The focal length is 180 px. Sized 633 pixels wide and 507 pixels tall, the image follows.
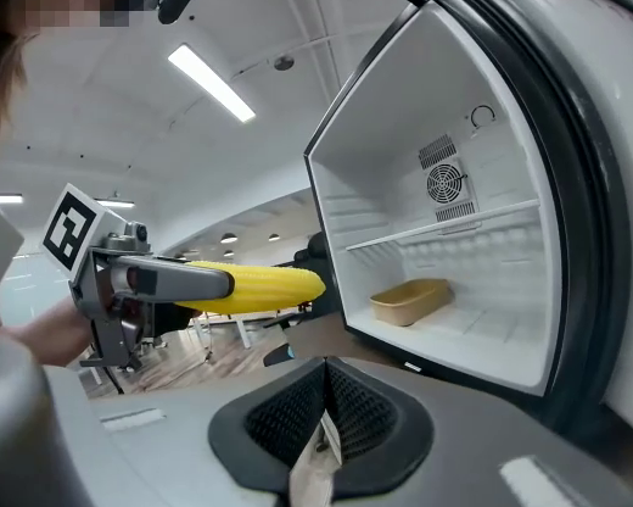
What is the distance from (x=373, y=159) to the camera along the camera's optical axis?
0.46 meters

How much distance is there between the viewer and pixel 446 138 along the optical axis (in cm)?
30.1

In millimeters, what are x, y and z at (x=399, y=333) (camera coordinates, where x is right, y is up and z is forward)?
(155, -150, 307)

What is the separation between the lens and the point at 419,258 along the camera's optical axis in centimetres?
44.0

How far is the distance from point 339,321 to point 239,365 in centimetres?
206.4

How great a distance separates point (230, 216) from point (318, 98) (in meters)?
2.77

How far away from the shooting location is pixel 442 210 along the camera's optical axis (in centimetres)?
35.3

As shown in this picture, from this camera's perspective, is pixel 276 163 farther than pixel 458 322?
Yes

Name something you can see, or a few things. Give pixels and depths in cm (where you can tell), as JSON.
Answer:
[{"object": "white shelf", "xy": [463, 221], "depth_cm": 18.7}, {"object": "round fan", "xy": [447, 183], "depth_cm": 32.8}, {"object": "tan tray", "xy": [412, 302], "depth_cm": 31.5}, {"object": "open fridge", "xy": [448, 95]}, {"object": "yellow corn", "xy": [259, 288], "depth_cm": 18.1}]

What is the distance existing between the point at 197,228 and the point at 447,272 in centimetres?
466.6

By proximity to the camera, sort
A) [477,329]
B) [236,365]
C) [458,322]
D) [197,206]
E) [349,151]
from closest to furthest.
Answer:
[477,329], [458,322], [349,151], [236,365], [197,206]

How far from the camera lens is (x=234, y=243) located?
14.668ft

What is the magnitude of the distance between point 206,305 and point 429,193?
1.524ft

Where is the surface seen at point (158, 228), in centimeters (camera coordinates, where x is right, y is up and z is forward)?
(-407.3, 66.8, 395.8)

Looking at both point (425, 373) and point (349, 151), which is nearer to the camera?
point (425, 373)

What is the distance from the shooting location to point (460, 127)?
0.27 m

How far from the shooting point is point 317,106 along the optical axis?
269.7 centimetres

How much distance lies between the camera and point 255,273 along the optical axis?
18.6cm
